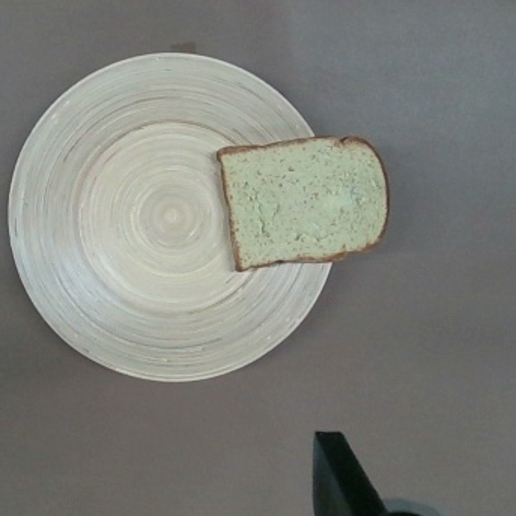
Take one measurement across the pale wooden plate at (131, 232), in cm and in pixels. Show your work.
Physical span ≈ 30.7 cm
Edges: (141, 55), (188, 381)
Span in pixels = √((188 - 141)² + (381 - 55)²) = 329 px
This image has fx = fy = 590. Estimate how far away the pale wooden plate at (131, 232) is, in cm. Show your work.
Depth = focal length × physical span / span in pixels = 590 × 30.7 / 329 = 55.1 cm
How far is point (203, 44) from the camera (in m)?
0.557
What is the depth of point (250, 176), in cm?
53.2
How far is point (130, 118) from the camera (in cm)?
54.5
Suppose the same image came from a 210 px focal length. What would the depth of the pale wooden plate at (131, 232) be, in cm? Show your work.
Depth = focal length × physical span / span in pixels = 210 × 30.7 / 329 = 19.6 cm
